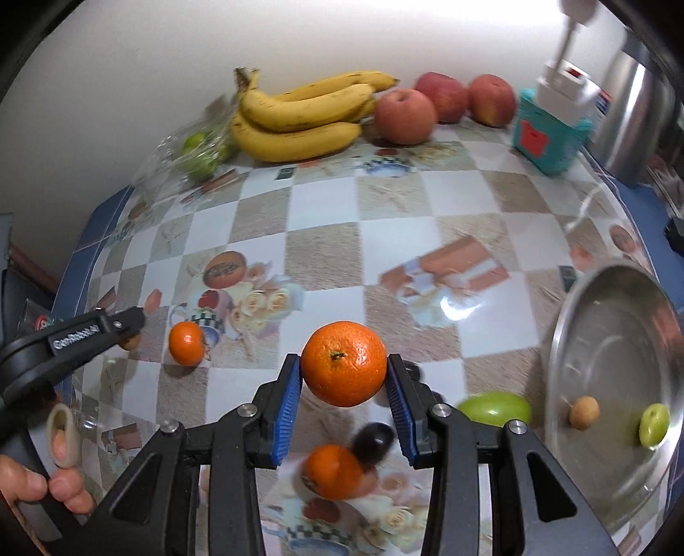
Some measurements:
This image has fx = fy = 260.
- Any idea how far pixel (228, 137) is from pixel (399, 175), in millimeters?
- 233 millimeters or so.
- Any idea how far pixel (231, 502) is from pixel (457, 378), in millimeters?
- 158 millimeters or so.
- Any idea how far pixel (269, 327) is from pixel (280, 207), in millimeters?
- 124 millimeters or so.
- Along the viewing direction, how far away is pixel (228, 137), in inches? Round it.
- That's 11 inches.
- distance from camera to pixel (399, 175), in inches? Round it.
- Depth: 9 inches.
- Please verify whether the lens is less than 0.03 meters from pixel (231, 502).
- No.
